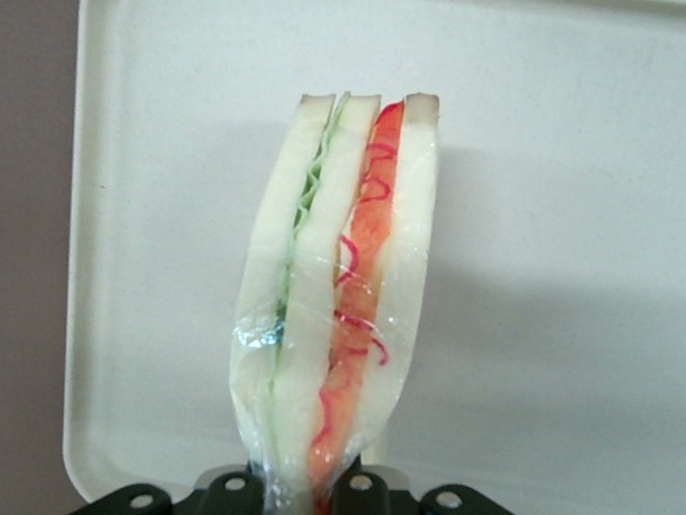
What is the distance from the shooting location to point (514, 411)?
9.30 inches

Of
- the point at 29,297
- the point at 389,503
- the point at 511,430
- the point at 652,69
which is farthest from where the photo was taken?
the point at 29,297

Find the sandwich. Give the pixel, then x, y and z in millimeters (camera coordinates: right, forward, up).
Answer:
(335, 296), at (-2, 130, -10)

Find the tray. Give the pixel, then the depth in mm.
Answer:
[622,213], 218 mm

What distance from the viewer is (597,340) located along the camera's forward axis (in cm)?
22.7

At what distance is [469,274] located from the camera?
22.9cm

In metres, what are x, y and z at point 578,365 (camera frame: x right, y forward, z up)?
(0.105, 0.230, -0.048)

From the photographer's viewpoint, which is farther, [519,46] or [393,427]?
[393,427]

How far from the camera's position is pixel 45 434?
0.888 ft

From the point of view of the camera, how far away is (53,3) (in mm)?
238

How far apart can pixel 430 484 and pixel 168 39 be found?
0.23 metres

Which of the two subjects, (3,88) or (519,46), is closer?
(519,46)

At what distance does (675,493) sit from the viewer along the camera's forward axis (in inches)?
9.19

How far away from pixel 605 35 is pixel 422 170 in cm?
12.5

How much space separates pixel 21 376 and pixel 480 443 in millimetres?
231

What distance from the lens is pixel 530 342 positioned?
23.0 cm

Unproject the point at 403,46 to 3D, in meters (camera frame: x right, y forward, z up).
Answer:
(0.025, 0.219, 0.087)

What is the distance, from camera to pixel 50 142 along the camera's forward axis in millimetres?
248

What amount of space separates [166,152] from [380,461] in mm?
174
